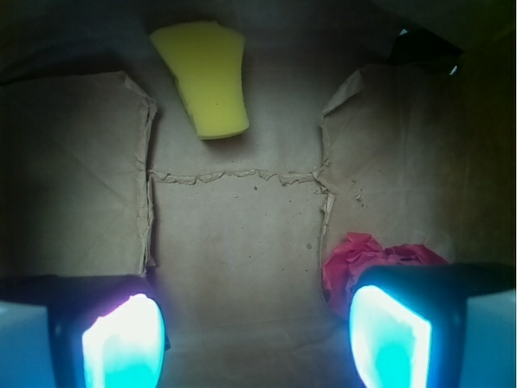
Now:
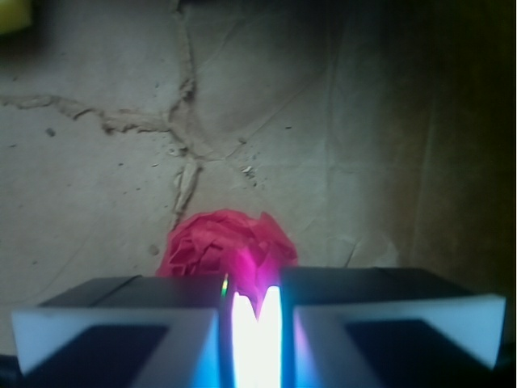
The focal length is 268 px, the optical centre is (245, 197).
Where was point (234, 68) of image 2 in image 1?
[348, 142]
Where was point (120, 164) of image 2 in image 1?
[290, 201]
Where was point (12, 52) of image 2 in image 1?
[226, 146]
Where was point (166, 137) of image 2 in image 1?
[313, 184]
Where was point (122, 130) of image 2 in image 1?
[291, 183]
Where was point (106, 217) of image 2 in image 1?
[285, 229]
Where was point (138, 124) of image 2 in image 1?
[299, 179]
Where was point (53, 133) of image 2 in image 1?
[256, 188]
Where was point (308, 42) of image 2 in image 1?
[390, 120]
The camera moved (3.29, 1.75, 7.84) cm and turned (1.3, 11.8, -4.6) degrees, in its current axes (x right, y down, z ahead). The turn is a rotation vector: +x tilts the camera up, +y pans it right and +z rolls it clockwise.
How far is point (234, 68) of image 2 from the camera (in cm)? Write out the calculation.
In image 1: (348, 142)
Lens distortion: small
Without the rotation = (348, 142) rotated by (-1.3, -11.8, 4.6) degrees = (292, 157)
Shift in y = 157 - 68 = 89 px
Pixels from centre = 157 - 197 = -40 px
Depth = (focal length * move down - pixels from centre * move ahead) / shift = (268 * 1.75 - (-40) * 7.84) / 89 = (469 - (-313.6)) / 89 = 782.6 / 89 = 8.8 cm
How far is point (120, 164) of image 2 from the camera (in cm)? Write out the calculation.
In image 1: (290, 201)
Lens distortion: small
Without the rotation = (290, 201) rotated by (-1.3, -11.8, 4.6) degrees = (234, 208)
Shift in x = 234 - 120 = 114 px
Pixels from centre = 234 - 245 = -11 px
Depth = (focal length * move right - pixels from centre * move ahead) / shift = (268 * 3.29 - (-11) * 7.84) / 114 = (881.72 - (-86.24)) / 114 = 967.96 / 114 = 8.5 cm
